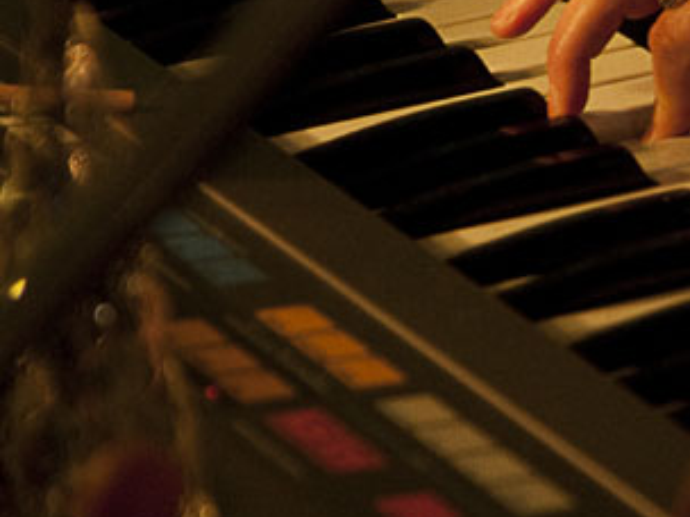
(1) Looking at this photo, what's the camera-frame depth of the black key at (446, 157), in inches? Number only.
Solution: 40.8
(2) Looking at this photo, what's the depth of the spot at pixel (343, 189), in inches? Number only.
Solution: 40.3
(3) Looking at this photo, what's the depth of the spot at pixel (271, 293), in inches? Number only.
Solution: 37.4
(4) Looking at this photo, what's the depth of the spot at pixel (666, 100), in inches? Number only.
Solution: 42.0
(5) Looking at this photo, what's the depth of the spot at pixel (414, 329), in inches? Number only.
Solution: 36.9
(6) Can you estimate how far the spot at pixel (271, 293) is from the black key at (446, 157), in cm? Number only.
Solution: 10.1
